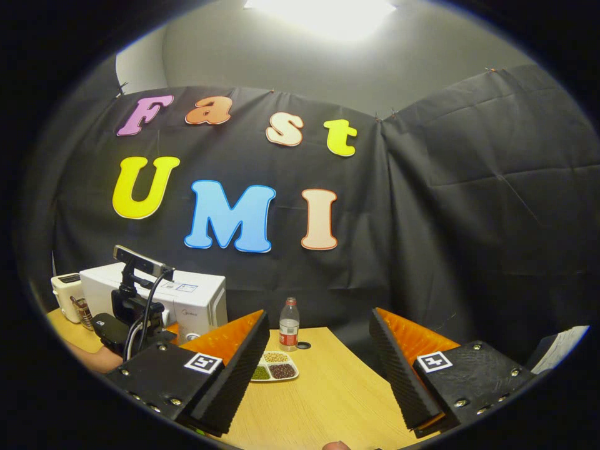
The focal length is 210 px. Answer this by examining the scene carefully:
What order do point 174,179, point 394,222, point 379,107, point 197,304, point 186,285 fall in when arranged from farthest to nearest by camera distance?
point 379,107 > point 394,222 > point 174,179 > point 186,285 > point 197,304

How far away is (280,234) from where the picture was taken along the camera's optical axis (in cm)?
80.8

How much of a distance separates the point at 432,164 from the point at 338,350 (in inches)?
36.43

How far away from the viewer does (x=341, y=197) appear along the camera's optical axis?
903mm

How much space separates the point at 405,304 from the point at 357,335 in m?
0.273

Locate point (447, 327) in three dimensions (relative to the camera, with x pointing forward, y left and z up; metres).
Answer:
(0.545, -0.579, -0.468)

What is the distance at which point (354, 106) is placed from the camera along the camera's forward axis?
108.9 cm

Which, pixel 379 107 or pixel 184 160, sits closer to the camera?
pixel 184 160

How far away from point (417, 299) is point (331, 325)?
1.294 ft

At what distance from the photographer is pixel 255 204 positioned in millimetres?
797

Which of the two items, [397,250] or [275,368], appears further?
[397,250]

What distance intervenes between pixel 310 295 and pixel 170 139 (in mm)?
1008

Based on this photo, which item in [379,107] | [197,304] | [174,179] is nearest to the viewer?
[197,304]

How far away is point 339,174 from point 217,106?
29.05 inches

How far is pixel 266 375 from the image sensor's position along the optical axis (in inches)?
14.40

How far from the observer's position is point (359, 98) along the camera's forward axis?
1.128 m

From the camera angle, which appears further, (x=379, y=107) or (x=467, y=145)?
(x=379, y=107)

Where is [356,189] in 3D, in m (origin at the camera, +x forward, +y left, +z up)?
(0.917, -0.267, 0.196)

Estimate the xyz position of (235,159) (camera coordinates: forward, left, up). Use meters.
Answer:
(0.787, 0.280, 0.317)

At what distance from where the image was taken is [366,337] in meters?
0.767

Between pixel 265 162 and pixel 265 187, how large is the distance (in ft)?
0.429

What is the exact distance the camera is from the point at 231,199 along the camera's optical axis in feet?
2.512

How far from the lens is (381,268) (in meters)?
0.851
